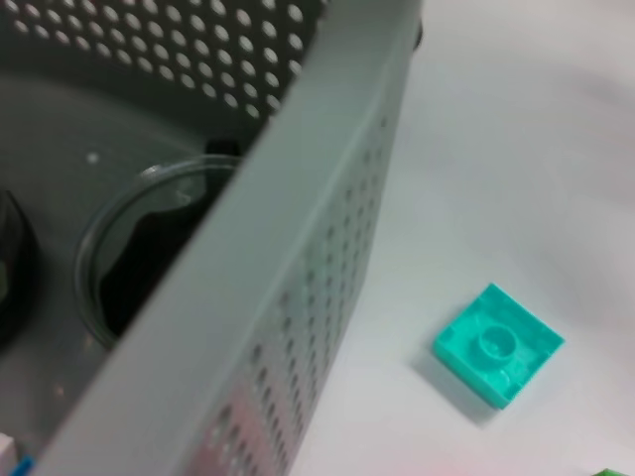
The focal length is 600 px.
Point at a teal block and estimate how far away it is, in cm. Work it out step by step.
Position in the image: (497, 344)
Edge pixels: (463, 380), (526, 311)
Size in the image = sqrt((526 - 463)^2 + (380 - 311)^2) = 93 px
True size: about 3.3 cm
Depth = focal length * true size / size in the image = 600 * 3.3 / 93 = 21.3 cm
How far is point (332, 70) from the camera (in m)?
0.07
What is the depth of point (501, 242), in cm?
23.9
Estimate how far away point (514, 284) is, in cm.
23.0
